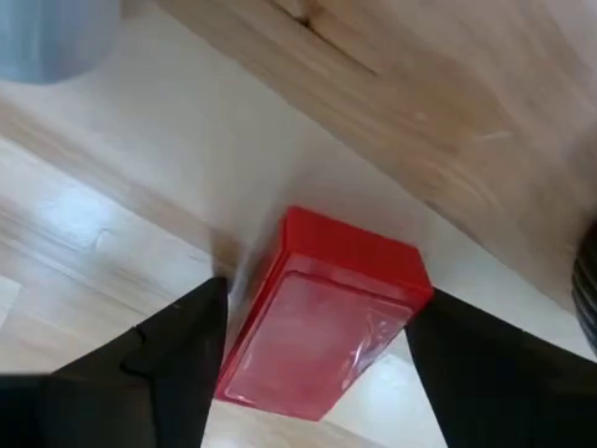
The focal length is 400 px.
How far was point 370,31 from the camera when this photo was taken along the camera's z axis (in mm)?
68

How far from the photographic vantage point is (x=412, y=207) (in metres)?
0.089

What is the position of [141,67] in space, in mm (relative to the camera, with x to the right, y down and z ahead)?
(-28, -28, 71)

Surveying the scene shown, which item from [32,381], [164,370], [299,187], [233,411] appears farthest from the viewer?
[233,411]

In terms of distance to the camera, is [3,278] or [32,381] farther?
[3,278]

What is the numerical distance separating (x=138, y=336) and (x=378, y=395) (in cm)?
9.3

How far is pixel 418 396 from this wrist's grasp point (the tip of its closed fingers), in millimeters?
57

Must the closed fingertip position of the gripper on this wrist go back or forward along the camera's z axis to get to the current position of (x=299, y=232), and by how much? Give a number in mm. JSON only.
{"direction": "back", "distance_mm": 24}

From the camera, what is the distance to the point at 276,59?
70mm

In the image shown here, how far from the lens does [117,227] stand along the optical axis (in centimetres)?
9.2

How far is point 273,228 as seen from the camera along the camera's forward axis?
0.093 meters

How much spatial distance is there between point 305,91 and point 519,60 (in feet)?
0.121

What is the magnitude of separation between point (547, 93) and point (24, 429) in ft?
0.297

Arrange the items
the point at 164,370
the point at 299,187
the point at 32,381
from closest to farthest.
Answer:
the point at 32,381 → the point at 164,370 → the point at 299,187

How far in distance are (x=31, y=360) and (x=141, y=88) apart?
0.339 ft

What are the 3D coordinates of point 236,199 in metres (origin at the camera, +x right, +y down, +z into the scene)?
(-0.014, -0.005, 0.088)

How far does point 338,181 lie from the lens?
85 millimetres

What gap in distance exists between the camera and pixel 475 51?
7.0 centimetres

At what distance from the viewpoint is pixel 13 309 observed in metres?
0.110

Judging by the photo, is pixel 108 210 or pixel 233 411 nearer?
pixel 108 210

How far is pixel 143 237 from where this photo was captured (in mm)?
94

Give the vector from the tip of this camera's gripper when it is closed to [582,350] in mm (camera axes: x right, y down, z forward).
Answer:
(76, 17, 9)

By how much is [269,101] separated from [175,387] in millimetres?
53

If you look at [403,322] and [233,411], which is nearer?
[403,322]

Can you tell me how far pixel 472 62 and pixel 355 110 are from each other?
21mm

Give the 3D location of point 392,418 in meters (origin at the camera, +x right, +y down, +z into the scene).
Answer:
(0.033, 0.068, 0.143)

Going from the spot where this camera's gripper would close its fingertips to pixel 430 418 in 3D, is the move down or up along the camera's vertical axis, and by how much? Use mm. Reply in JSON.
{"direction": "down", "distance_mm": 49}
